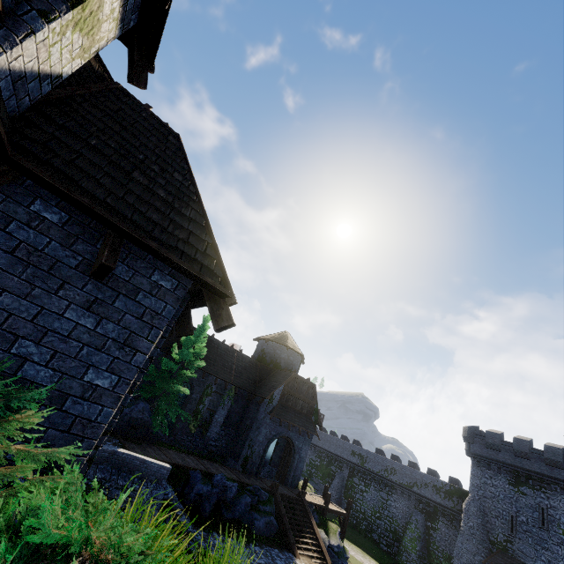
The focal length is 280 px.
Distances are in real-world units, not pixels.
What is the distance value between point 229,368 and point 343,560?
17.1m

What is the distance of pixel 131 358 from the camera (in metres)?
3.81

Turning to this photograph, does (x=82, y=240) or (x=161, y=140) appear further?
(x=161, y=140)

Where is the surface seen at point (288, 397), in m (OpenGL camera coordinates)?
(0.62, -10.90, -26.53)

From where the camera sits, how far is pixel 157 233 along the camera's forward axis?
3865mm

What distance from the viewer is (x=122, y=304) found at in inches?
151

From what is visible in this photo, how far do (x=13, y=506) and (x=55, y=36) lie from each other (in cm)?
462

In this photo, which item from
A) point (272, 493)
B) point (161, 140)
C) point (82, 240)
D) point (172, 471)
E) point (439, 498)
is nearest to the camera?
point (82, 240)

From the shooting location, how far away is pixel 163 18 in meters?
4.09

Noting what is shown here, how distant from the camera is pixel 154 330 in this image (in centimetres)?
403

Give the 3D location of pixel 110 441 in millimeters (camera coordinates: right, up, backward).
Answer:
(-10029, -9307, -16500)

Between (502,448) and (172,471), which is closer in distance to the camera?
(172,471)

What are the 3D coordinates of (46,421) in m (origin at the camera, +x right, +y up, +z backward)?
(-2.70, -1.60, -3.23)

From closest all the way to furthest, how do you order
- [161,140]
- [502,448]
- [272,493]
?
[161,140], [272,493], [502,448]

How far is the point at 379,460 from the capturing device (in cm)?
4322

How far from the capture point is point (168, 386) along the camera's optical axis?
1988 centimetres

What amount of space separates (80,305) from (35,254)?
77 centimetres

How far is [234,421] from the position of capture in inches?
1032

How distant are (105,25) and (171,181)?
206cm

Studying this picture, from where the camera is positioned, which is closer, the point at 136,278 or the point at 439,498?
the point at 136,278

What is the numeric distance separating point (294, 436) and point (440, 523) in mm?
24911

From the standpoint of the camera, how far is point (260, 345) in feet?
106

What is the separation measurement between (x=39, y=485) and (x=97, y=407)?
4.35 feet
